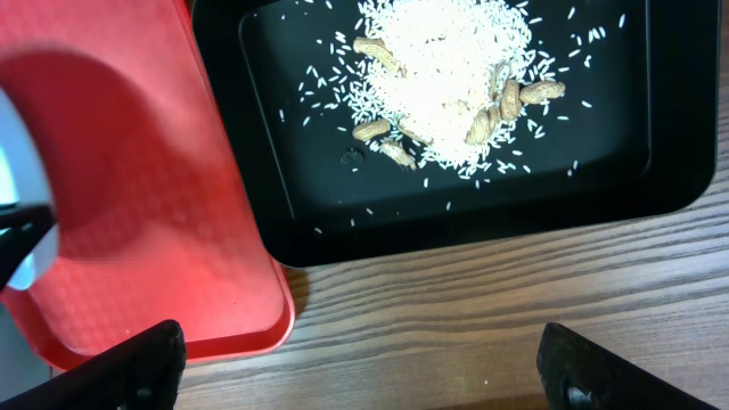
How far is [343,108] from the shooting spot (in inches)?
10.08

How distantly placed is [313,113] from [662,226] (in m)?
0.248

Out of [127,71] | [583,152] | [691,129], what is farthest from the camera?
[127,71]

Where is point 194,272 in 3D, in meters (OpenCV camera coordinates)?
(-0.145, 0.060, 0.321)

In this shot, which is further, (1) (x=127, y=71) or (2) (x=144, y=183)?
(2) (x=144, y=183)

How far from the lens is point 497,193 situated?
25.5 cm

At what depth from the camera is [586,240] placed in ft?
0.839

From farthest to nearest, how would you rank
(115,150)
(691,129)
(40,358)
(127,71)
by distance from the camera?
(40,358), (115,150), (127,71), (691,129)

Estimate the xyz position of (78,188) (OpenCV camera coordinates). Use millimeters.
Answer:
(-245, -13, 317)

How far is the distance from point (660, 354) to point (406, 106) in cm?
26.2

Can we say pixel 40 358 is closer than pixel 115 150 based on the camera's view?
No

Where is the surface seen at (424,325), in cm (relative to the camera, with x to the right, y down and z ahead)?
(5.1, 9.8, 29.7)

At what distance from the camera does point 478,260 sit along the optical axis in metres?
0.273

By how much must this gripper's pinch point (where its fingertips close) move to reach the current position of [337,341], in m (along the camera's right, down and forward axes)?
(-0.020, 0.083, 0.222)

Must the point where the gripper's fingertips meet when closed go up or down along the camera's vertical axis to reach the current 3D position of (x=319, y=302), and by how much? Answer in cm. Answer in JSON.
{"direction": "down", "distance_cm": 4.7}

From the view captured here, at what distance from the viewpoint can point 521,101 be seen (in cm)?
23.4

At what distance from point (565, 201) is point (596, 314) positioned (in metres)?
0.094

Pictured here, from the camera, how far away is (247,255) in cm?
30.6

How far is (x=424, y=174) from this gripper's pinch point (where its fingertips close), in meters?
0.180

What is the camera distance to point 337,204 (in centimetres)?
27.9

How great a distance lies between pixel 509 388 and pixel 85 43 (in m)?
0.429

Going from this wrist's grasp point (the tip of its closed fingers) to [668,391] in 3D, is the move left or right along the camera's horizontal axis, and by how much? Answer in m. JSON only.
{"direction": "right", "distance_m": 0.051}

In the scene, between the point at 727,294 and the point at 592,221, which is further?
the point at 727,294

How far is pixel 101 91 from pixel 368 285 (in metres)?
0.258

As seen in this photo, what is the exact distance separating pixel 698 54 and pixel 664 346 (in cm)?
20.5

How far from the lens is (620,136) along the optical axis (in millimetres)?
232

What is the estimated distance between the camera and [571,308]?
272 millimetres
